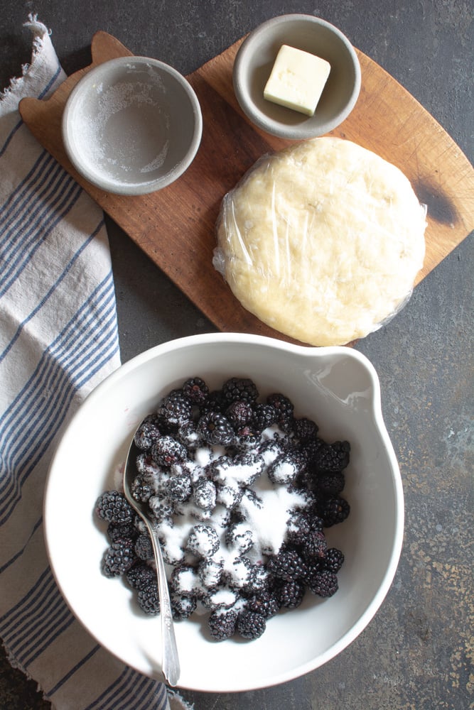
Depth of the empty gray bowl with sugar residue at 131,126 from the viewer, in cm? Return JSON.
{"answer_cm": 62.9}
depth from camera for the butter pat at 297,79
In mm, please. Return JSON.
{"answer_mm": 599}
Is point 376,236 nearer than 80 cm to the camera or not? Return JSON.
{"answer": true}
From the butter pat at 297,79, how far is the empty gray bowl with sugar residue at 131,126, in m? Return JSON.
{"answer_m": 0.131}
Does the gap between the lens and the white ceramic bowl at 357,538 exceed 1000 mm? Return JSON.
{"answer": false}
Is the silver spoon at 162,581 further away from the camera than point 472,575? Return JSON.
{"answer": false}
